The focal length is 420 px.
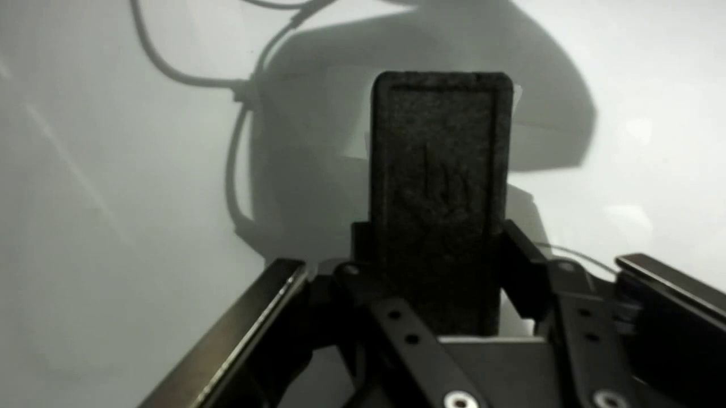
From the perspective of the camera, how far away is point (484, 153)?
0.161 metres

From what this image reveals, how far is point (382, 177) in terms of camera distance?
0.532 ft

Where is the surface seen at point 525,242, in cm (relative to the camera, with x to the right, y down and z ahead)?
(5.7, 1.3, 14.5)

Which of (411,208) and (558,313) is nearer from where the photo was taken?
(558,313)

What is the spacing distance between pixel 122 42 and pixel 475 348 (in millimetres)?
443

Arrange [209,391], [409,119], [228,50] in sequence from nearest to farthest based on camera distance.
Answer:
[209,391], [409,119], [228,50]

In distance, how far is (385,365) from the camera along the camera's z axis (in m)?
0.085

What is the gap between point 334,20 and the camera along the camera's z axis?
1.333ft

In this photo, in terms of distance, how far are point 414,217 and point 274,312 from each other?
3.05 inches

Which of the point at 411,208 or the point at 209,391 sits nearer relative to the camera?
the point at 209,391

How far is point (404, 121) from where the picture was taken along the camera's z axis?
16.1cm

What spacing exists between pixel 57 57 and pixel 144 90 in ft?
0.322

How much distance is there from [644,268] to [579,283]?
0.070 ft

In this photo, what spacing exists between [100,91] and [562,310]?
17.61 inches

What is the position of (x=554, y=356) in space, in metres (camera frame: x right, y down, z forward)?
(0.041, 0.033, 0.090)

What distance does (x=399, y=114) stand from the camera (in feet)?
0.527

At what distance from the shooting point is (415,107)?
0.160m

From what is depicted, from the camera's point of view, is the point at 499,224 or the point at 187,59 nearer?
the point at 499,224

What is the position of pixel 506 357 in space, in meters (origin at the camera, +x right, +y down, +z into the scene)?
(0.031, 0.033, 0.091)

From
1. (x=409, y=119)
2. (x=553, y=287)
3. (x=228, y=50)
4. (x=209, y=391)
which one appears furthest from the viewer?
(x=228, y=50)

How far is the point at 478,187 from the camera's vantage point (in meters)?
0.161

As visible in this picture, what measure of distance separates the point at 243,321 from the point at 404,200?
0.273 feet

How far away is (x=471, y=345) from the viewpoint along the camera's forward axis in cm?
9.4
